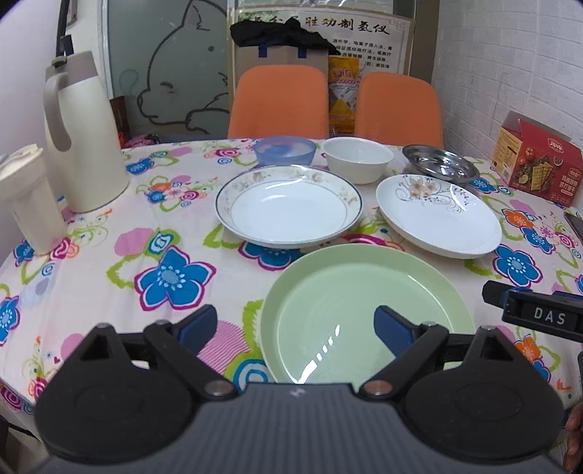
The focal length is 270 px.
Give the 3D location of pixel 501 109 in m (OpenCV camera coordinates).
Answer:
(0.707, -0.467, 0.674)

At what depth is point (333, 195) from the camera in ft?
1.167

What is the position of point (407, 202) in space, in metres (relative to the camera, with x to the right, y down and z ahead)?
(0.152, -0.057, 0.364)

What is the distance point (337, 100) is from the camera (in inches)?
46.25

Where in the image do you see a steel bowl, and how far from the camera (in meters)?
(443,164), 0.437 meters

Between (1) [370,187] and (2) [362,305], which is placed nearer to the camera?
(2) [362,305]

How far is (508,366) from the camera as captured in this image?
0.055 metres

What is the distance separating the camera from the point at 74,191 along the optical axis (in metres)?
0.312

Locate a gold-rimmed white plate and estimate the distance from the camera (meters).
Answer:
(288, 208), 0.345 meters

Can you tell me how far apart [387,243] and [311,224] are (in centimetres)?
9.2

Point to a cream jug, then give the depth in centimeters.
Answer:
(82,135), 27.2 centimeters

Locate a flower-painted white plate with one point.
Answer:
(441, 215)

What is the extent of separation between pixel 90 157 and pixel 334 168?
1.243ft

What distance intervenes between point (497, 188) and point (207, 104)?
1478 millimetres

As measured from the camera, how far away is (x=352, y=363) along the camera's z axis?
0.190 m

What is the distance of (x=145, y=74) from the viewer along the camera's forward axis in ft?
3.890

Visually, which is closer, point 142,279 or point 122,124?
point 142,279

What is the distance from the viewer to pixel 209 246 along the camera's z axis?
0.948ft

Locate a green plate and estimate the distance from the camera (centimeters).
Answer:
(364,310), 22.8 centimeters

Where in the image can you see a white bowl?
[358, 159]

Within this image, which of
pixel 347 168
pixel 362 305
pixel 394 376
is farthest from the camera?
pixel 347 168

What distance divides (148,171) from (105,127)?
0.141m

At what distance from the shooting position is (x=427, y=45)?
1.041m
